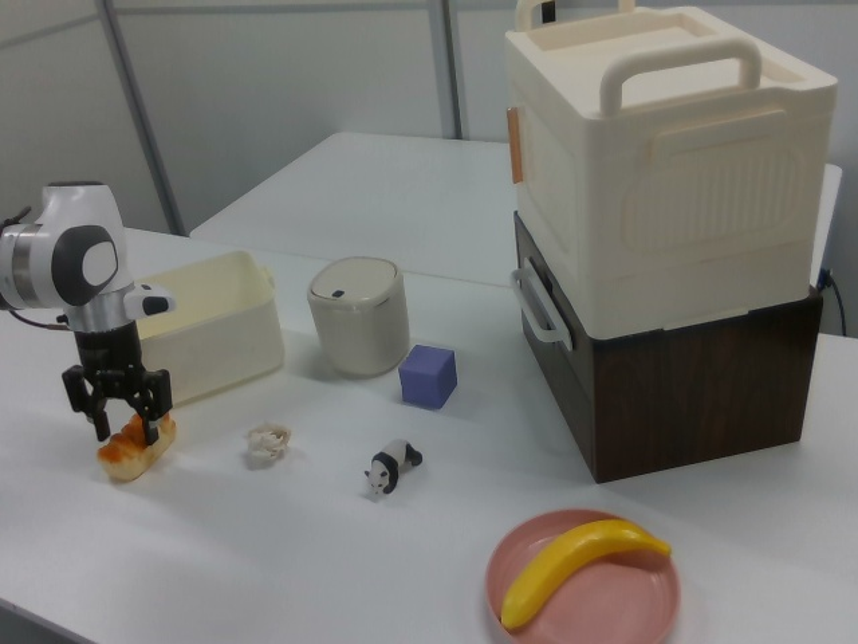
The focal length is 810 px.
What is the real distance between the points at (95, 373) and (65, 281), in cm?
21.4
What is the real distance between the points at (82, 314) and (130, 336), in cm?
6.8
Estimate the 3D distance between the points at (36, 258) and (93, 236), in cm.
6.8
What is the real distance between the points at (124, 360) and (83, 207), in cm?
20.5
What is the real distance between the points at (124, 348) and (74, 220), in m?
0.186
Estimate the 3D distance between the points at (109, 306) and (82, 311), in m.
0.032
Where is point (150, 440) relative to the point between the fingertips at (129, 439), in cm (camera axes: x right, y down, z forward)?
3.6, -0.1, -2.0
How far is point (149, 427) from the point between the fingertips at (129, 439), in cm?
4.8
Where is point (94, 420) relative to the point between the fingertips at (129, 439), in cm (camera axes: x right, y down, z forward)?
-4.2, -2.7, -1.3
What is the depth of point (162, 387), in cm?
107.0
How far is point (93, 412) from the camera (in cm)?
109.0
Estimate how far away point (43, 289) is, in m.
0.888
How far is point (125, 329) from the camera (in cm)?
104.1
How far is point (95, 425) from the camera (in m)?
1.099
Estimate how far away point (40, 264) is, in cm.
87.9
